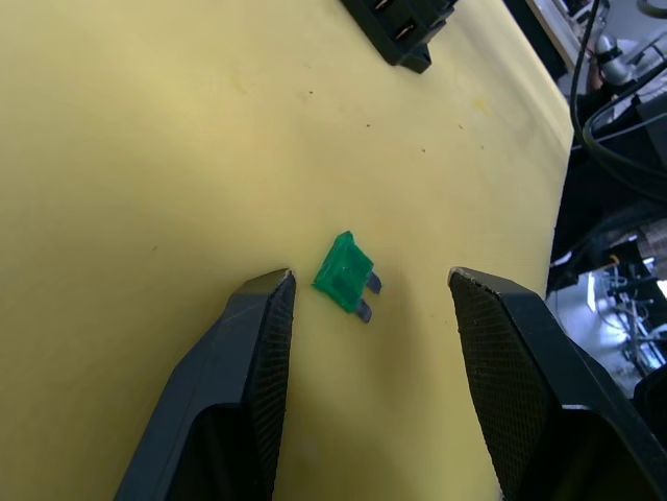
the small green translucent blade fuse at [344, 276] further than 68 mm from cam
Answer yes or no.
yes
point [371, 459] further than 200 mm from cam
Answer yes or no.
no
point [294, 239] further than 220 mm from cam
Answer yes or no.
no
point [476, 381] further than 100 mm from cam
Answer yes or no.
no
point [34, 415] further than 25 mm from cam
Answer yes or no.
yes
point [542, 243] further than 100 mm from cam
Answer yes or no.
yes
